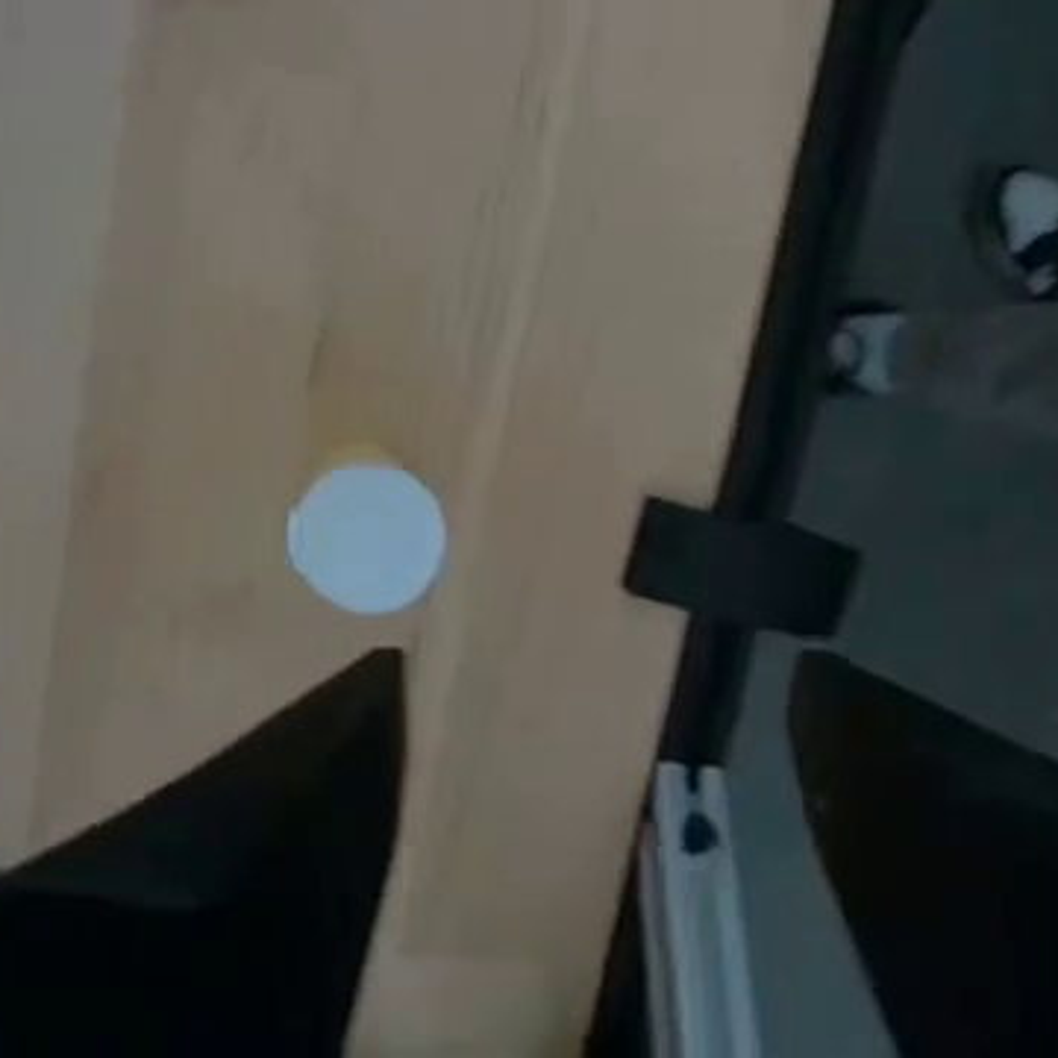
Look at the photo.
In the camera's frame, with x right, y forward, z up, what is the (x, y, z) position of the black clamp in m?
[0.054, 0.238, -0.007]
